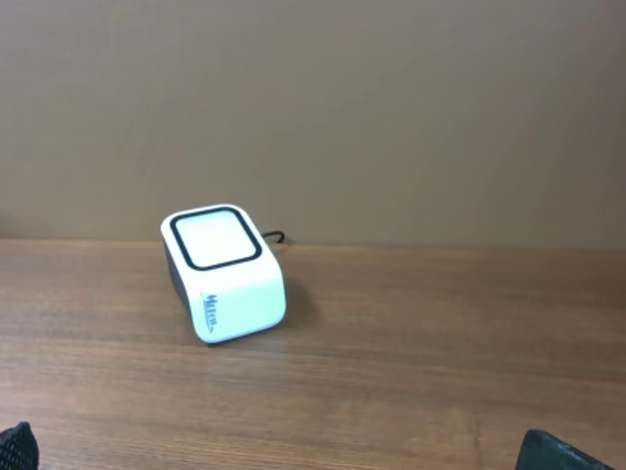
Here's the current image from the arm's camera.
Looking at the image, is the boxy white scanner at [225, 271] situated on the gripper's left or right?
left
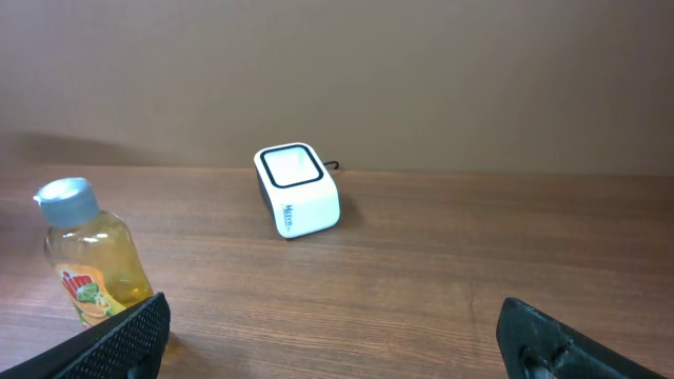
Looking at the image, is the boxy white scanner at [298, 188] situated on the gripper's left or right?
left
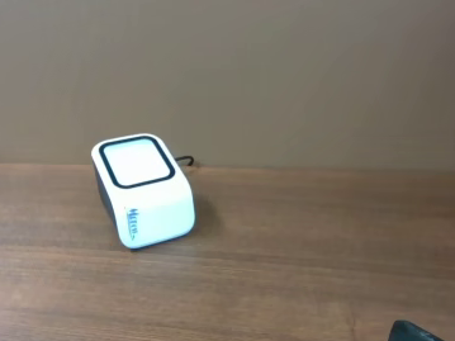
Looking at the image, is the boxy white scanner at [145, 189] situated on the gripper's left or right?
left
